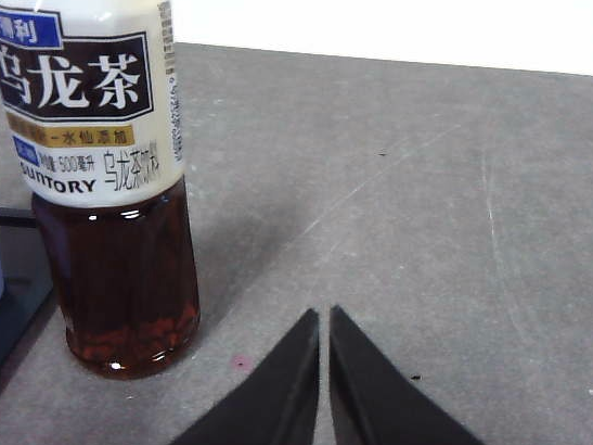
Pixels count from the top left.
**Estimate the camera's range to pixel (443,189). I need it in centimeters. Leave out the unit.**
40.4

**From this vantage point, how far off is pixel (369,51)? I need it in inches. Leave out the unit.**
26.8

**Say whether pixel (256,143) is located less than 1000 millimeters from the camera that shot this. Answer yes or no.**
yes

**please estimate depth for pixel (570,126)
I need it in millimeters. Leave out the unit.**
533

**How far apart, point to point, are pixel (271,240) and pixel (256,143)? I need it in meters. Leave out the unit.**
0.143

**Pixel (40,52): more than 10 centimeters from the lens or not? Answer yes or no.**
yes

